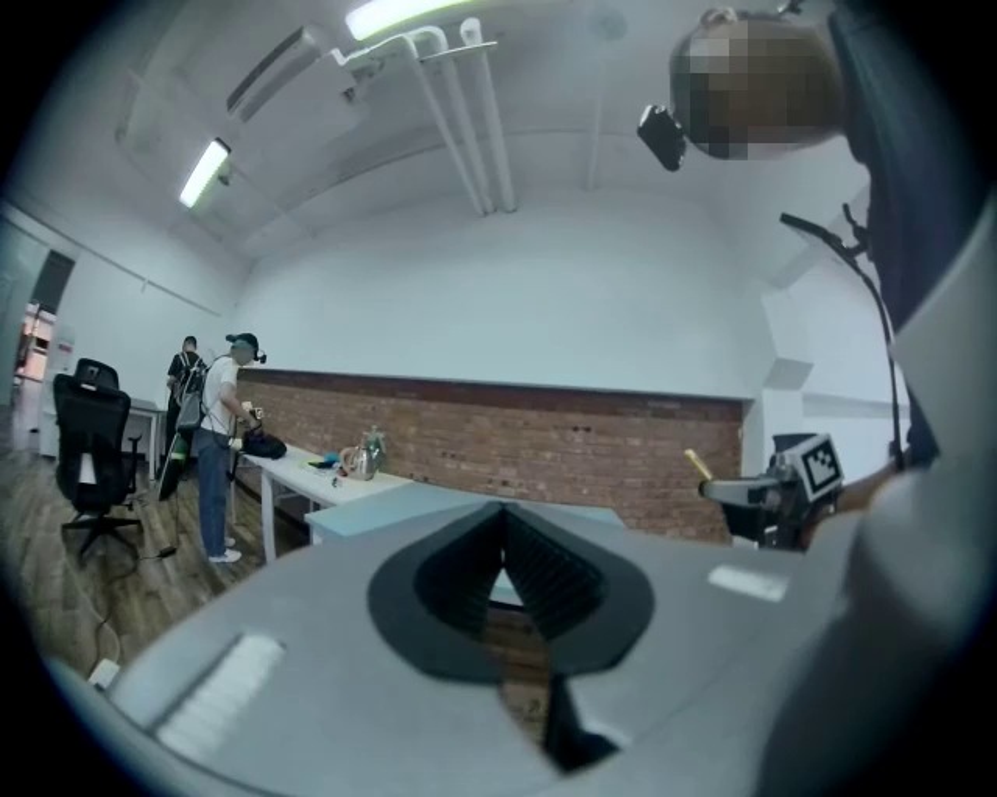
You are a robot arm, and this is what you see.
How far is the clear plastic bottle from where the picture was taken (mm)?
1401 mm.
